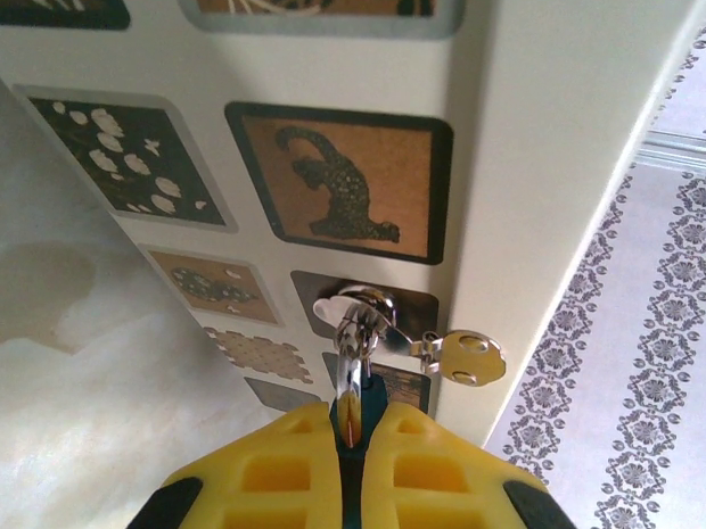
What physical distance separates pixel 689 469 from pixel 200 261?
746 mm

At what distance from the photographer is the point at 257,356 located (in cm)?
12.6

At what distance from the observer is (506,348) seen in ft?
0.263

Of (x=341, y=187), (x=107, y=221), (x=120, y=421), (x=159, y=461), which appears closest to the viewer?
(x=341, y=187)

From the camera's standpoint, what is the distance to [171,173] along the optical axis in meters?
0.072

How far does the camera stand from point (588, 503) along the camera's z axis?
61.0 centimetres

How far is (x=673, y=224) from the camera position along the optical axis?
2.213 ft

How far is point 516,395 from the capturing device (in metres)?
0.668

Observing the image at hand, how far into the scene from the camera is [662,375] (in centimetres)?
62.9

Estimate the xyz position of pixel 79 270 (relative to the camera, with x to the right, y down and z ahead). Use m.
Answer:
(-0.069, 0.001, 0.111)

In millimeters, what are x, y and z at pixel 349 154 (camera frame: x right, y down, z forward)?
(-1, -14, 58)

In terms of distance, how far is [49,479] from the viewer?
120mm

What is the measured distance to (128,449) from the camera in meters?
0.147

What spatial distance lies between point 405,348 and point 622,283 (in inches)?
27.67

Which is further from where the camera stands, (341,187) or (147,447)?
(147,447)

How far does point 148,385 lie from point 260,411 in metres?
0.098

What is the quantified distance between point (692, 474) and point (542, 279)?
0.732 metres

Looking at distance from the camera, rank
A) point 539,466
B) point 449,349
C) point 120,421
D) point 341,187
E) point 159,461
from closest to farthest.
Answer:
point 341,187 < point 449,349 < point 120,421 < point 159,461 < point 539,466

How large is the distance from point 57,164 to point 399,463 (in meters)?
0.095

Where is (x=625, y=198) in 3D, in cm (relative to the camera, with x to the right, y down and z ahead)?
(42.7, -10.3, 70.1)

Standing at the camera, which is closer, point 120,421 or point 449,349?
point 449,349

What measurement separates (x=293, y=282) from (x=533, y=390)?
66.7 centimetres

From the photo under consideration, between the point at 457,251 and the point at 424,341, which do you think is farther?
the point at 424,341
